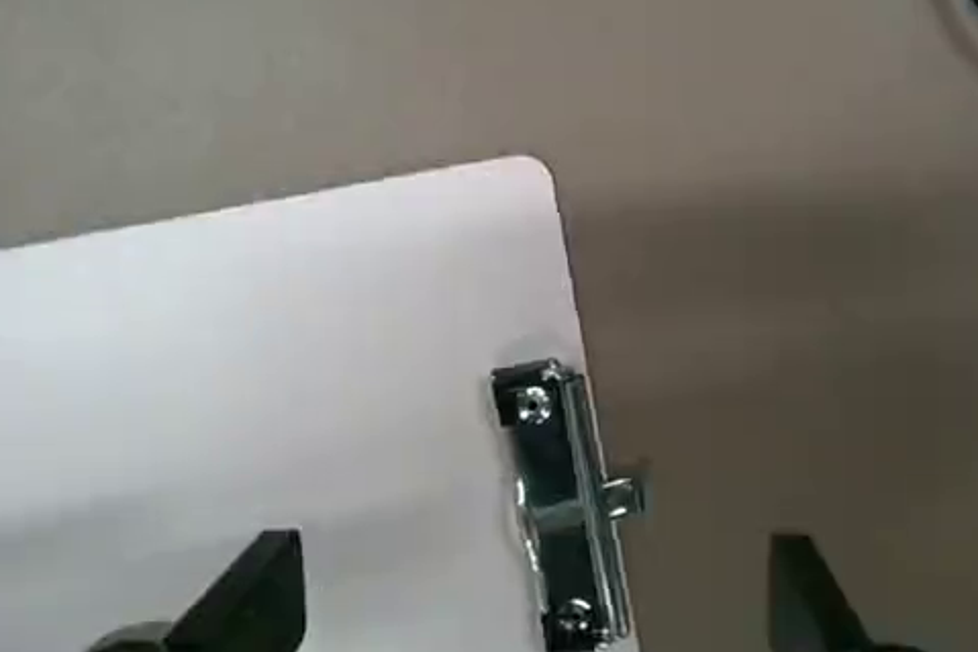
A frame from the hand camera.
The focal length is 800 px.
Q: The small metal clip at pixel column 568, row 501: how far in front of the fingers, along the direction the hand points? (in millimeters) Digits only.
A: 89
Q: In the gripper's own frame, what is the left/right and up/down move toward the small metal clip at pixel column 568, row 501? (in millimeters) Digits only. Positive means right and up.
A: (2, -27)
